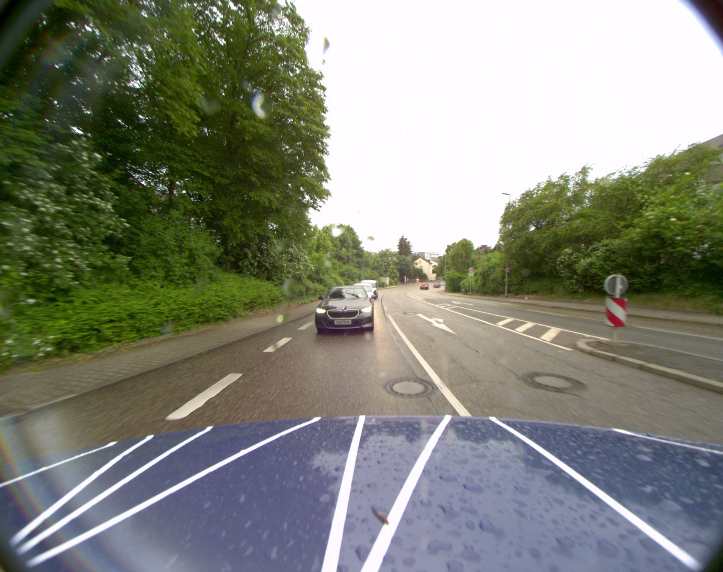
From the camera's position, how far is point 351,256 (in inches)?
2154

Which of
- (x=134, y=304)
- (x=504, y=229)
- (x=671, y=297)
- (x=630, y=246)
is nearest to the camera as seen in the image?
(x=134, y=304)

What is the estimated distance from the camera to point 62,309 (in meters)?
5.44

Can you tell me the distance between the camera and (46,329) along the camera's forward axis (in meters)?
4.89

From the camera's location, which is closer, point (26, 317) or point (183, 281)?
point (26, 317)

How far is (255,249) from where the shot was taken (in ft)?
46.1

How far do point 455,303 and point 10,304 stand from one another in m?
21.3

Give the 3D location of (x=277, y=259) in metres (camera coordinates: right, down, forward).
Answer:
(-5.03, -1.75, 15.04)

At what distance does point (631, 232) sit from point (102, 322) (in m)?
21.5

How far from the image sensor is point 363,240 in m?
66.2

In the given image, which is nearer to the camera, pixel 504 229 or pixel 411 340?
pixel 411 340

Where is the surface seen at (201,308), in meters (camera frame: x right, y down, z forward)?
(-5.21, 0.64, 8.19)

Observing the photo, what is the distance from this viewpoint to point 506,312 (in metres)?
14.3

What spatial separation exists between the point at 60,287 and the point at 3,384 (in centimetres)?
179

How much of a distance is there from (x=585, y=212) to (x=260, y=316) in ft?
70.8

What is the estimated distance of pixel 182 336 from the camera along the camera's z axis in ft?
24.9

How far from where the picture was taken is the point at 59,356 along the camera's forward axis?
16.5 feet

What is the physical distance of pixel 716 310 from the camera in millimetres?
10275

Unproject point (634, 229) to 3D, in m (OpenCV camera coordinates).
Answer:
(14.62, -3.18, 13.67)

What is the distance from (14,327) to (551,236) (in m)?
25.2

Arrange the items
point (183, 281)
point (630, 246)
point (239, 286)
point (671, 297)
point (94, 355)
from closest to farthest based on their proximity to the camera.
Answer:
1. point (94, 355)
2. point (183, 281)
3. point (239, 286)
4. point (671, 297)
5. point (630, 246)

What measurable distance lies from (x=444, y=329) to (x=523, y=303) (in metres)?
14.8

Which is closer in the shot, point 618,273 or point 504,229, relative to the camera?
point 618,273
